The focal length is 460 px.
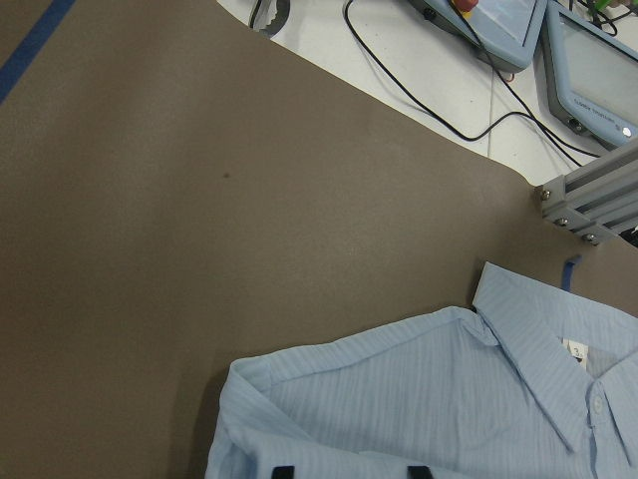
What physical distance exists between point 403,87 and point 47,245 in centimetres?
42.4

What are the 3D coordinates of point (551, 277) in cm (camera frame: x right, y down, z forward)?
(18.3, 2.8, 36.6)

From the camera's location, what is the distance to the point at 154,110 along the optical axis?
0.27 metres

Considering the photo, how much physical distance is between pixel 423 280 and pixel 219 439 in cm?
16.5

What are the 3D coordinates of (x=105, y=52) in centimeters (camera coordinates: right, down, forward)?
(-12.2, -10.8, 26.4)

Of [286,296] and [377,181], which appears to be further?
[377,181]

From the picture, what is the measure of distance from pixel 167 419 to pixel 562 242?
0.33 m

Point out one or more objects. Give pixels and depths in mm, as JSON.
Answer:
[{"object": "shirt", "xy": [429, 398], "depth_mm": 278}]

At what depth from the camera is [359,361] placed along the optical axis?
267 mm

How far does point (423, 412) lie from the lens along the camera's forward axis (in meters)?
0.27

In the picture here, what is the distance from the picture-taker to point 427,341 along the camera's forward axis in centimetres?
29.2

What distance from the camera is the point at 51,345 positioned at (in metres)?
0.20

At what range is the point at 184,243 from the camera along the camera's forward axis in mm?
246

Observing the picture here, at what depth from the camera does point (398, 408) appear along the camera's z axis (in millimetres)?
266

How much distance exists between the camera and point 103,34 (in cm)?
26.8

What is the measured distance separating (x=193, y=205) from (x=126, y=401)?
0.10 m

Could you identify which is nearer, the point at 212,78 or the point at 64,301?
the point at 64,301

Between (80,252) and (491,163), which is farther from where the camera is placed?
(491,163)
